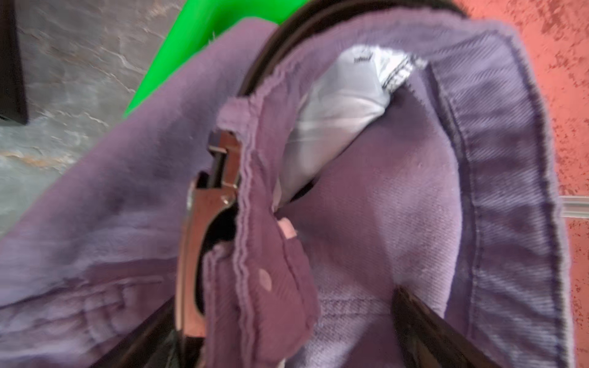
To keep away from the green basket at (207, 17), should the gripper head left or head right?
right
Is the buckle at (211, 203) offset to the left relative to the end effector?
Yes
Seen from the camera, does the buckle at (211, 203) have to move closer or farther to get over to the green basket at (207, 17)?
farther
To narrow the gap to the green basket at (207, 17), which vertical direction should the gripper move in the picture?
up
To reach the buckle at (211, 203) in this image, which way should the green basket at (207, 17) go vertically?
down
